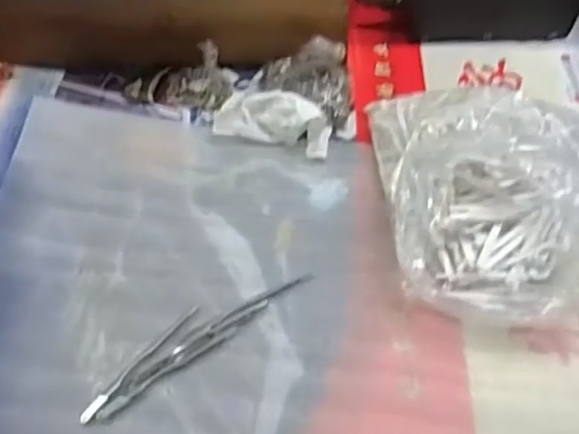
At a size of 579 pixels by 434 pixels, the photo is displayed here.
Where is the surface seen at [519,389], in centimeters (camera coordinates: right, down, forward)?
(14.3, 10.7, 41.1)

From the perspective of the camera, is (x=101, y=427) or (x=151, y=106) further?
(x=151, y=106)

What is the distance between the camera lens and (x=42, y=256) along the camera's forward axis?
48.0 cm

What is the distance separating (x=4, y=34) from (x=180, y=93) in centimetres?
18.5

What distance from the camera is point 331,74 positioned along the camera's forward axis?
559mm

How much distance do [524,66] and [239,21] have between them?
0.270 m

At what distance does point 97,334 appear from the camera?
17.61 inches

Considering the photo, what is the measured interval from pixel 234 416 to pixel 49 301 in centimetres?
16.4

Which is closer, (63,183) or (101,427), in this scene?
(101,427)

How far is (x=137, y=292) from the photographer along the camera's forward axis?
466 mm

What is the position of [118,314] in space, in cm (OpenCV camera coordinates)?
(-12.3, 6.8, 45.6)

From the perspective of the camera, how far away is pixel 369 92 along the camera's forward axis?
1.892ft

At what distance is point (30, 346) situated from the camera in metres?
0.442

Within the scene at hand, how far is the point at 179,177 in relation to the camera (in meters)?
0.527

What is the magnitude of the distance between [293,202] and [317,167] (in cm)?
4.0

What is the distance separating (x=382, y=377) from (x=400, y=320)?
0.042 metres

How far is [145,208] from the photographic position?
50.8 cm

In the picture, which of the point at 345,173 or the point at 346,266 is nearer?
the point at 346,266

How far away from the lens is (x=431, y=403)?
0.409m

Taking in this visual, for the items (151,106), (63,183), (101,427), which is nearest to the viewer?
(101,427)

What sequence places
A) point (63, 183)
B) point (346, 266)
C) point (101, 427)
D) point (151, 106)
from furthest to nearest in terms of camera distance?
point (151, 106), point (63, 183), point (346, 266), point (101, 427)

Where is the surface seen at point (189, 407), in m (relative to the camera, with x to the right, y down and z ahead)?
(-0.065, 0.120, 0.412)

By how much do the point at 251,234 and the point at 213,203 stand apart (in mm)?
46
